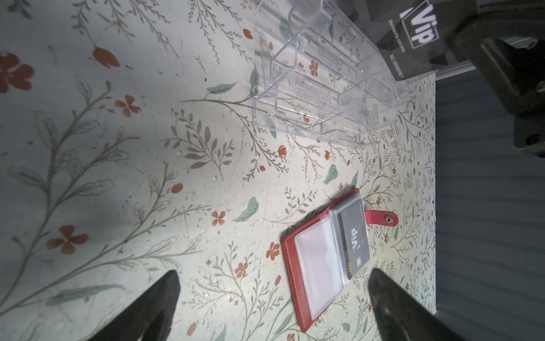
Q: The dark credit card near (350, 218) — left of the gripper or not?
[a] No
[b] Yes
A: a
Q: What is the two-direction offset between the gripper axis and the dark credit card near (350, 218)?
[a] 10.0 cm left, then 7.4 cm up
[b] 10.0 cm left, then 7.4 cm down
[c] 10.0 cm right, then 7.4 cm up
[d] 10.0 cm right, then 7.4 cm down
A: d
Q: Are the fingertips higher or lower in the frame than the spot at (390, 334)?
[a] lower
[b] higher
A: b
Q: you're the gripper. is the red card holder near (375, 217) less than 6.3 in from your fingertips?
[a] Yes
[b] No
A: b
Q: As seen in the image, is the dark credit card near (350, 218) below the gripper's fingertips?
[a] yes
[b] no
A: b
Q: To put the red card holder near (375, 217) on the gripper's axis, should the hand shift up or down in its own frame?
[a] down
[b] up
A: a
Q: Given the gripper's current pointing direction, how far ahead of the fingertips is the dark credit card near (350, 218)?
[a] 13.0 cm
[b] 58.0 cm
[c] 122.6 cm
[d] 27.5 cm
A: a
